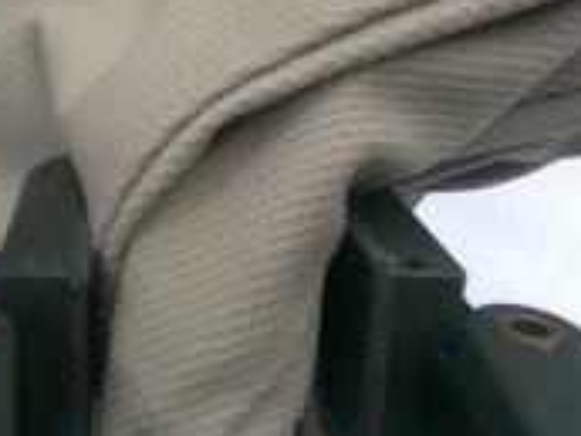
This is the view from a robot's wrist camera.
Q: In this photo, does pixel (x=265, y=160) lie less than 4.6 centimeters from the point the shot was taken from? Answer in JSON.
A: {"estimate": false}
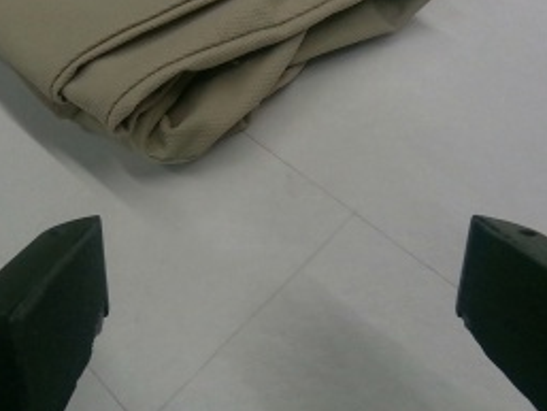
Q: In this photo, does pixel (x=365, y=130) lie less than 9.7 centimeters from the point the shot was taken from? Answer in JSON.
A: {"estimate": false}
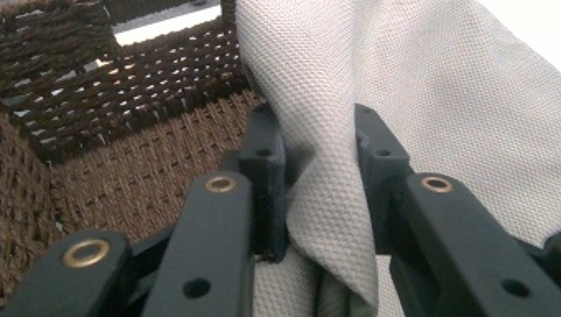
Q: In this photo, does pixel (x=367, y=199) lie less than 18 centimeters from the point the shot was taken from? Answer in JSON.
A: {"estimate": true}
